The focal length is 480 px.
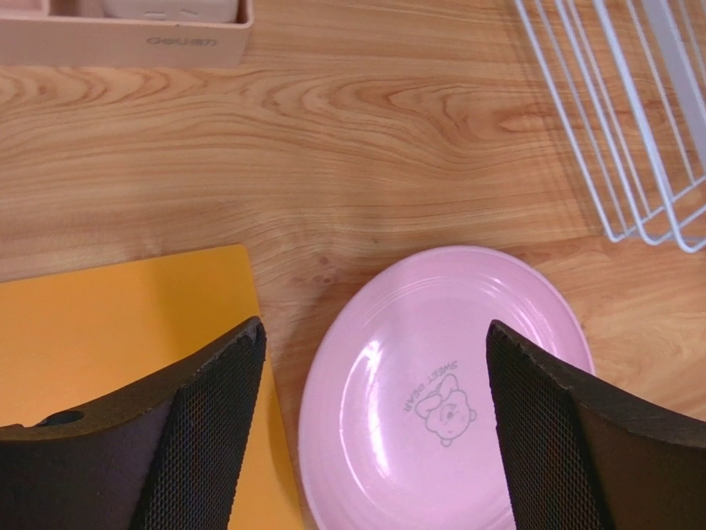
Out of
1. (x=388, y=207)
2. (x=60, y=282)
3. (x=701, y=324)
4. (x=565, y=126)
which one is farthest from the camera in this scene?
(x=701, y=324)

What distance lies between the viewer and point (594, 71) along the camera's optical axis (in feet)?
1.177

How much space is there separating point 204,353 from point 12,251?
166mm

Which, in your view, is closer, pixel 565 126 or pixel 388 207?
pixel 388 207

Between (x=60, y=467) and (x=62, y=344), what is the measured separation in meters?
0.200

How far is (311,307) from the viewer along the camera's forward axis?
0.889ft

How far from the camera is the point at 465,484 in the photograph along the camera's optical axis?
0.288 m

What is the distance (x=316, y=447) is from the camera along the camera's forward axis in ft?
0.811

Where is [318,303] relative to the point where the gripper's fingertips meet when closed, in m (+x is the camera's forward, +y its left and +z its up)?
(0.124, 0.026, -0.001)

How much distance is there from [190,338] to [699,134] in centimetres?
28.1

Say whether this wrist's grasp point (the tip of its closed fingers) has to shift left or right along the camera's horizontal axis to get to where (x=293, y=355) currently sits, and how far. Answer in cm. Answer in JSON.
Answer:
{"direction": "left", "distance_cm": 3.9}

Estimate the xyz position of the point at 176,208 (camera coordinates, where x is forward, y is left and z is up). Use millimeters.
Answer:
(250, 91, 29)

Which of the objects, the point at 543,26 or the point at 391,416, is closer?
the point at 391,416

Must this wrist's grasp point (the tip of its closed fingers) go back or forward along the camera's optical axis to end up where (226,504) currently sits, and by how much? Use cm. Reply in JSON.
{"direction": "back", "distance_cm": 3.5}

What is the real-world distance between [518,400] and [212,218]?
0.192 metres

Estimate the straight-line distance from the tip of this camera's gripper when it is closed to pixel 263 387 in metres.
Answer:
0.130

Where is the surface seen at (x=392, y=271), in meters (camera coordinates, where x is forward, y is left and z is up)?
(0.259, -0.022, -0.003)

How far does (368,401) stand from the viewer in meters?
0.270

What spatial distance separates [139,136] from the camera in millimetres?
246

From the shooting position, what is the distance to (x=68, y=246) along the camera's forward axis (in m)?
0.232

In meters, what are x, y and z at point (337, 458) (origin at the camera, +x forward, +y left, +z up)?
(0.256, 0.008, -0.104)

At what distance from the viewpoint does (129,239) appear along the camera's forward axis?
241 mm

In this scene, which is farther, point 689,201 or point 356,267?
point 689,201

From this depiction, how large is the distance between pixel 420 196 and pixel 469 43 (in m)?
0.115

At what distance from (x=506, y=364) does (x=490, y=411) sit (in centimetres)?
19.4

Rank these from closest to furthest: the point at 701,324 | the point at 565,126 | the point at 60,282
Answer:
the point at 60,282
the point at 565,126
the point at 701,324

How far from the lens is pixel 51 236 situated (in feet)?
0.754
